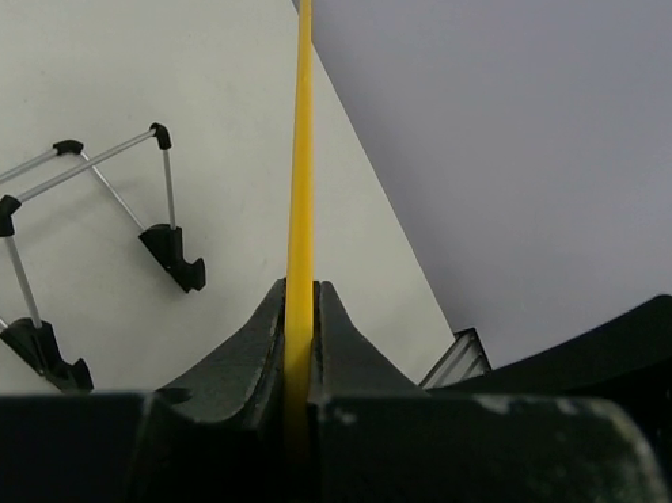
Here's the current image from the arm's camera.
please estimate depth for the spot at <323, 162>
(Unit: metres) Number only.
0.766

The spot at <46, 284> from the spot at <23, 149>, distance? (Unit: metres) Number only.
0.117

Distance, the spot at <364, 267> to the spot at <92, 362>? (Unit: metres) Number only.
0.410

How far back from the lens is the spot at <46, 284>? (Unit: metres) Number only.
0.411

